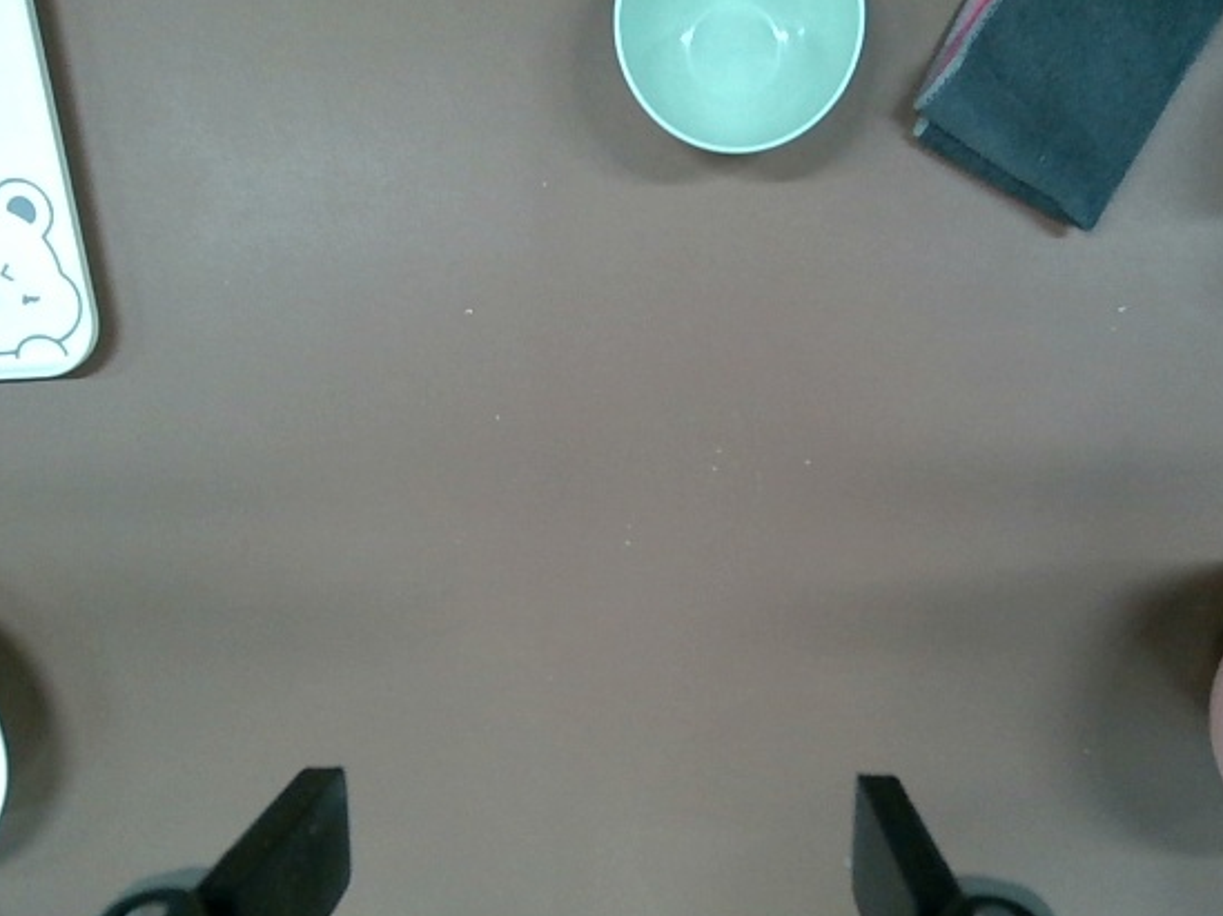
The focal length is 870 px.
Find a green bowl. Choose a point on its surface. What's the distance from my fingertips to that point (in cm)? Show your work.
Where the fingertips would meet: at (608, 794), depth ~ 16.4 cm
Green bowl: at (736, 32), depth ~ 45.0 cm
Forward = object depth - fingertip depth = 45.0 - 16.4 = 28.6 cm
Right of the fingertips ~ 4.8 cm
Down from the fingertips ~ -29.5 cm
Distance = sqrt(forward**2 + right**2 + down**2) = sqrt(28.6**2 + 4.8**2 + (-29.5)**2) = 41.4 cm
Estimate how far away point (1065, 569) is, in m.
0.516
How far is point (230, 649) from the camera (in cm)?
54.3
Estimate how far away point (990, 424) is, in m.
0.499
